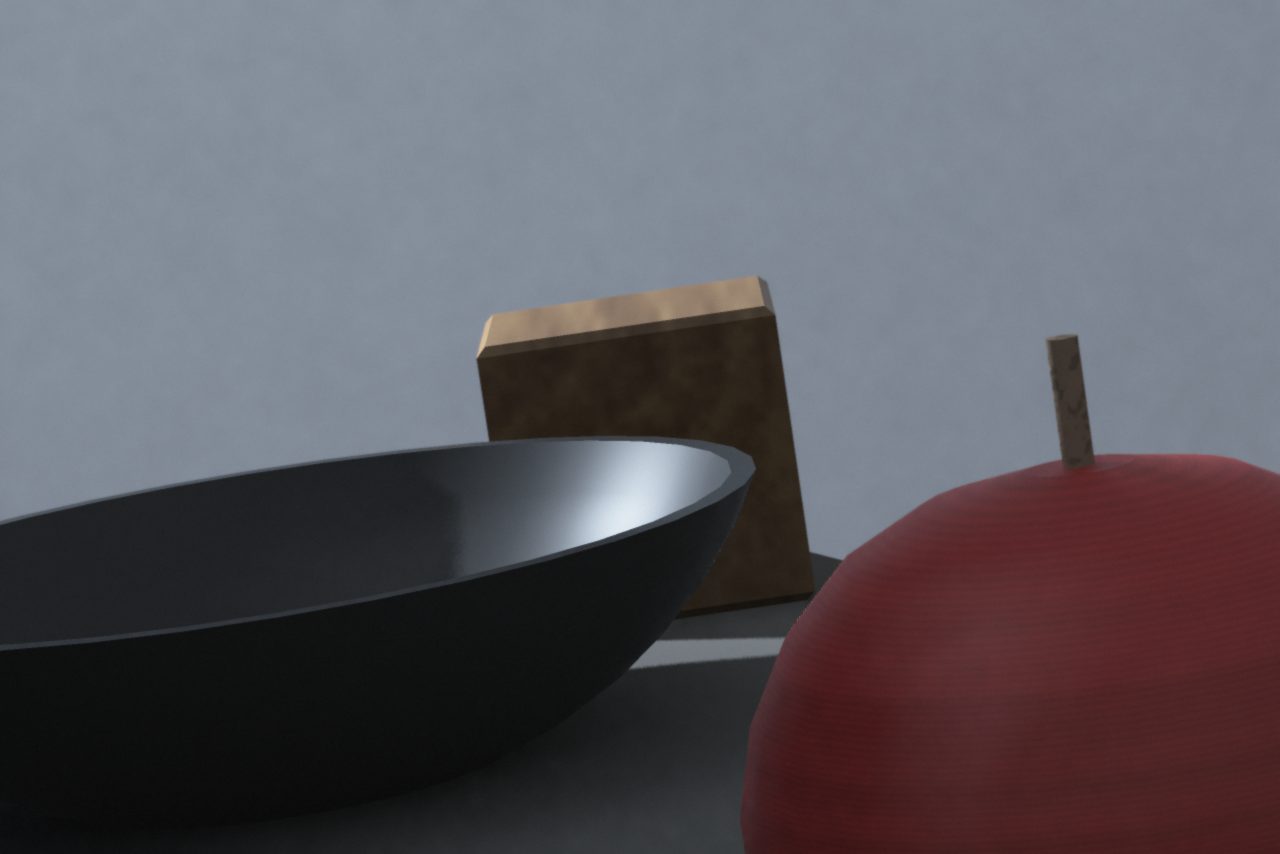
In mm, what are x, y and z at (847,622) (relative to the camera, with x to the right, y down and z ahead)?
(16, 15, 361)

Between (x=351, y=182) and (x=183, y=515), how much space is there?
116.55 inches

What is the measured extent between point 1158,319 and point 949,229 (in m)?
0.171

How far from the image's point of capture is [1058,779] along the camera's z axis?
1.130 feet

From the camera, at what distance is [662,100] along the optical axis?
3.563 metres

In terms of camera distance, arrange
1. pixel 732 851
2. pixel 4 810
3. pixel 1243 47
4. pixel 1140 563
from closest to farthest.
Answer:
pixel 1140 563, pixel 732 851, pixel 4 810, pixel 1243 47

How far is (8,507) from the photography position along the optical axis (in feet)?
11.877

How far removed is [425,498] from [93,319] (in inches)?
118.03

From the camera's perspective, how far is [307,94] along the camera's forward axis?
140.53 inches

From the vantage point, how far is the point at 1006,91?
3556 millimetres

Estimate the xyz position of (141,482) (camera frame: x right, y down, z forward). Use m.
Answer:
(-0.379, 0.042, 3.615)

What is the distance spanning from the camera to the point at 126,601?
620 millimetres

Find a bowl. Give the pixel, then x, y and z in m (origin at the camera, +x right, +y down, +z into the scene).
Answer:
(347, 663), at (-0.032, 0.026, 0.521)

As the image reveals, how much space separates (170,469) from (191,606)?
3.006 metres

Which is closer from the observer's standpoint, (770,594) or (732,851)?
(732,851)

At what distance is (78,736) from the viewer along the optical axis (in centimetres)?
52.8

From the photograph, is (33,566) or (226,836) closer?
(226,836)

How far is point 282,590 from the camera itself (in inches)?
24.54
